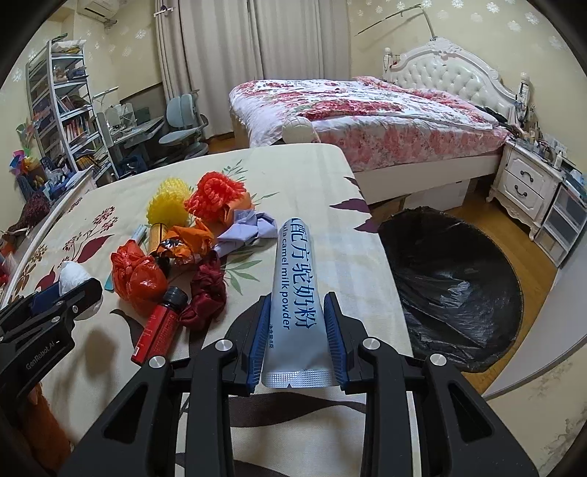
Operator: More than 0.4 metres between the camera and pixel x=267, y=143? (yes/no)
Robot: Yes.
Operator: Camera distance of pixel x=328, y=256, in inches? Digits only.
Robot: 8.0
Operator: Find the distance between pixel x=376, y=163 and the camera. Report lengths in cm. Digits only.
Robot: 77.7
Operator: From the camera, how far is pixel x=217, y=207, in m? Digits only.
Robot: 0.201
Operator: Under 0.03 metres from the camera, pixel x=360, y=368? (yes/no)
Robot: No.
